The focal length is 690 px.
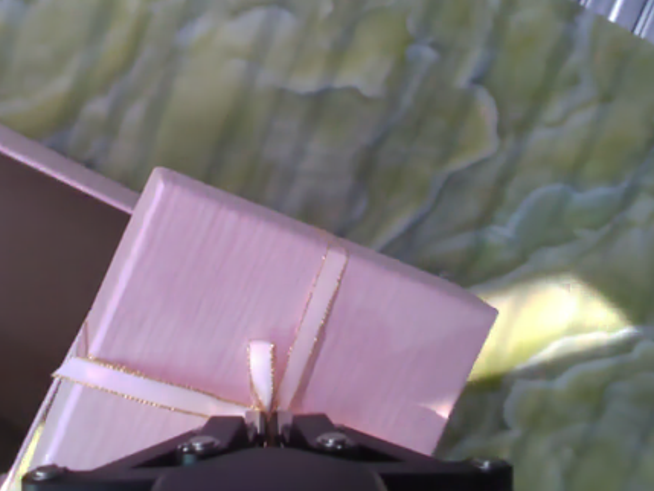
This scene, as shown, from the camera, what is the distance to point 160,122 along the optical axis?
14.14 inches

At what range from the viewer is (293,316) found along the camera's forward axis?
0.174 m

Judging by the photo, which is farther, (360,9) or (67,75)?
(360,9)

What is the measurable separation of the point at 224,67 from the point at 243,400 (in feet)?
0.762

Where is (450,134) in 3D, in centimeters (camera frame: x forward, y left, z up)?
(39.6, -7.0, 6.3)

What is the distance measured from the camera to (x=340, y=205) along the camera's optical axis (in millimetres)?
388

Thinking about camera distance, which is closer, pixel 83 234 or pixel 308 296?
pixel 308 296

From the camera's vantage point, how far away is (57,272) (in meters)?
0.360

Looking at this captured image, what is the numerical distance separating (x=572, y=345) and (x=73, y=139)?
31.7cm

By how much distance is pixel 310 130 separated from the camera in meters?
0.378

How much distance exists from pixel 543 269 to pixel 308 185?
153mm

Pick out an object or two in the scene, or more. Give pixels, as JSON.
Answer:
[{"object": "ribbon bow", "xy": [264, 377]}]

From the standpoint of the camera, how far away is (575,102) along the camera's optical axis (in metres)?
0.410

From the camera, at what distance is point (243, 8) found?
35.9cm

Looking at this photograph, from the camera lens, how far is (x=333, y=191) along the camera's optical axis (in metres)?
0.386

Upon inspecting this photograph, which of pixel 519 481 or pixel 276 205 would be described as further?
pixel 519 481

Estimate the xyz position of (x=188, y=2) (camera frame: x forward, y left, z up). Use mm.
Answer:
(352, 72, 126)

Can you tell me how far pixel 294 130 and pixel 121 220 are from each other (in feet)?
0.348
